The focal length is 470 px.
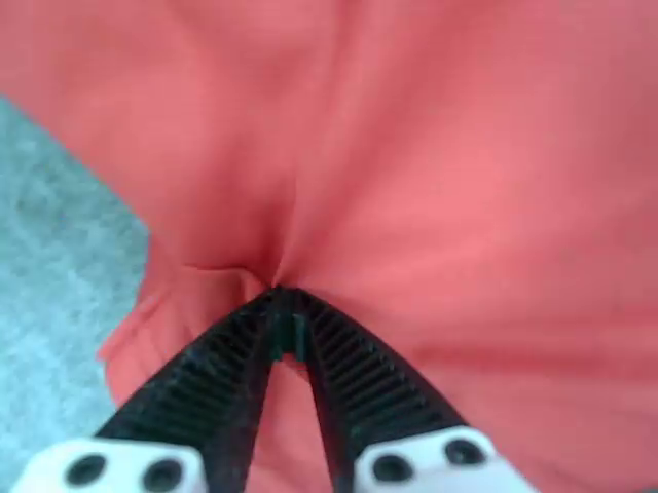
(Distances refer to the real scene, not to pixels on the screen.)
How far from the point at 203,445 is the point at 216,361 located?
2.1 cm

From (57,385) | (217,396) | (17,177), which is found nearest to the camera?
(217,396)

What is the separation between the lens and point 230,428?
0.086 meters

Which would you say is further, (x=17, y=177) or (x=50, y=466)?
(x=17, y=177)

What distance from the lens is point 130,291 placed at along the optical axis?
133mm

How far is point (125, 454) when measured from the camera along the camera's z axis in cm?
7.4

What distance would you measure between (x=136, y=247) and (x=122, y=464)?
2.61 inches

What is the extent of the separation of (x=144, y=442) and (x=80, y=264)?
66 mm

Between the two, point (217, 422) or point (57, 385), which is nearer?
point (217, 422)

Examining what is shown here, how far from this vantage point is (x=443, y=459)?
2.97 inches

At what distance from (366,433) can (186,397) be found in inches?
1.39

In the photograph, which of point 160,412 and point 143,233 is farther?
point 143,233

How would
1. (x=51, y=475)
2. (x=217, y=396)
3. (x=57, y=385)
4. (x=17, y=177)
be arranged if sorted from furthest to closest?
1. (x=57, y=385)
2. (x=17, y=177)
3. (x=217, y=396)
4. (x=51, y=475)

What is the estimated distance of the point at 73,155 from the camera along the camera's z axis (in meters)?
0.112

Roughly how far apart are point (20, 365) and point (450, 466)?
5.36 inches

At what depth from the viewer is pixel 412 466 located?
0.074m

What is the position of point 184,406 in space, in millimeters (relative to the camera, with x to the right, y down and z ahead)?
(-26, 31, 89)

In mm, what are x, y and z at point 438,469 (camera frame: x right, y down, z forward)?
(18, 36, 74)

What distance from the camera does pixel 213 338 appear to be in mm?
107

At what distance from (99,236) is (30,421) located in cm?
8.3

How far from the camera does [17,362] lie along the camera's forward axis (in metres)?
0.146

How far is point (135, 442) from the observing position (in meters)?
0.080

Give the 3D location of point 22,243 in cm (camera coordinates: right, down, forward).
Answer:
(-8.1, 0.1, 12.5)
